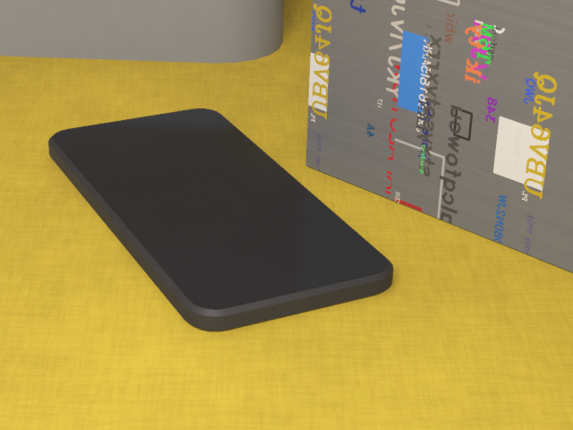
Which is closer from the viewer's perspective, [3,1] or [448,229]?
[448,229]

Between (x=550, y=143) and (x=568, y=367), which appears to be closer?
(x=568, y=367)

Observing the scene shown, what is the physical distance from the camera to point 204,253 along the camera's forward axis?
450 mm

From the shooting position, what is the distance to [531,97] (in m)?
0.450

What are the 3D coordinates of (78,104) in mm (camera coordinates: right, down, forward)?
(-88, -47, 580)

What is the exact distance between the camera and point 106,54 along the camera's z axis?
627mm

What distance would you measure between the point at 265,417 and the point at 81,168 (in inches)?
6.23

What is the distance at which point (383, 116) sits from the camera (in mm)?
496

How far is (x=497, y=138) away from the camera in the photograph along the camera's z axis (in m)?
0.465

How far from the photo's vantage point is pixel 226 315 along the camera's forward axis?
41.8cm

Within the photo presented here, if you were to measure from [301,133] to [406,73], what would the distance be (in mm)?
88

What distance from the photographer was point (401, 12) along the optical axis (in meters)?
0.475

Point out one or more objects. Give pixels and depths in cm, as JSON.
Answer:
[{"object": "phone", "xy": [217, 219], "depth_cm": 47.1}]

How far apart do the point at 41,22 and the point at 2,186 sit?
13.7cm

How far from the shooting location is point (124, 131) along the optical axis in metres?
0.536

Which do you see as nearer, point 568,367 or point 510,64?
point 568,367

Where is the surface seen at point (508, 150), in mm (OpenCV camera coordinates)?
(75, -22, 463)

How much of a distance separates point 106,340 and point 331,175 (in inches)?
5.52
